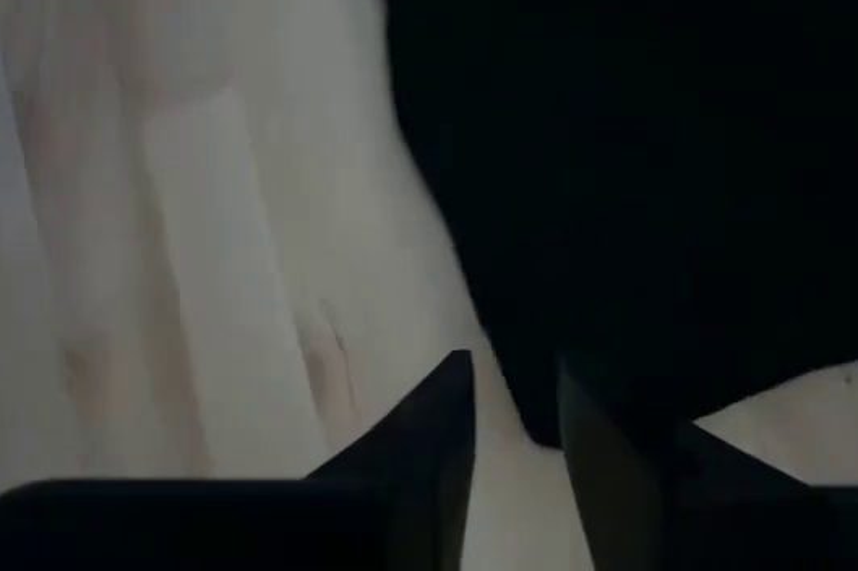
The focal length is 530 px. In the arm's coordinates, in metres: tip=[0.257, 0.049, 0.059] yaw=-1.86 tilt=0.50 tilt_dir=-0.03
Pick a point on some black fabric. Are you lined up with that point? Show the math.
Black fabric: at (698, 154)
Spot straight below the gripper: (526, 360)
Offset right in the image ≈ 0.060 m
Offset up in the image ≈ 0.072 m
Image right, in the arm's axes = (cos(yaw), sin(yaw)) = (cos(-1.86), sin(-1.86)) = (-0.285, -0.958)
Image up, in the arm's axes = (-sin(yaw), cos(yaw)) = (0.958, -0.285)
Move = offset right × image right + offset up × image up = 0.060 × (-0.285, -0.958) + 0.072 × (0.958, -0.285) = (0.052, -0.078) m
New position = tip + move = (0.257, 0.049) + (0.052, -0.078) = (0.309, -0.029) m
Distance to move = √(0.052² + (-0.078)²) = 0.094 m
Lined up (within 0.02 m)? 0.094 ≥ 0.02, so no
